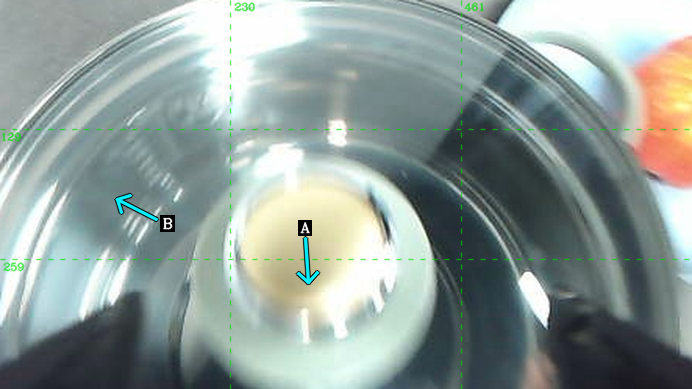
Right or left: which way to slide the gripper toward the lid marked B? Left, that's it.
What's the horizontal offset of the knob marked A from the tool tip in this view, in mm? My estimate is 10 millimeters left.
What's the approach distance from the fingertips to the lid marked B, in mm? It's 153 millimeters.
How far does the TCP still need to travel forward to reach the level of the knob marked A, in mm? 44 millimeters along the approach axis.
